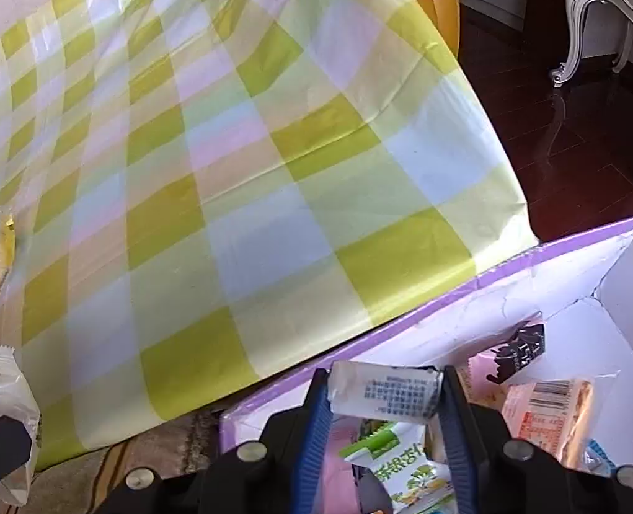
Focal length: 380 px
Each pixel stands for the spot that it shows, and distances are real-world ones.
- spatial distance the spot at <516, 379> to the spot at <116, 424>: 264 mm.
- spatial distance the spot at <516, 257> to the spot at <300, 484>: 164 mm.
- spatial distance the spot at <307, 188> to the spot at <110, 420>: 165 mm.
- closest to lens, the spot at <307, 188> or the spot at <516, 257>: The spot at <516, 257>.
- depth at the spot at <558, 247>: 187 mm.
- the spot at <110, 420> distance from lens: 164 mm.
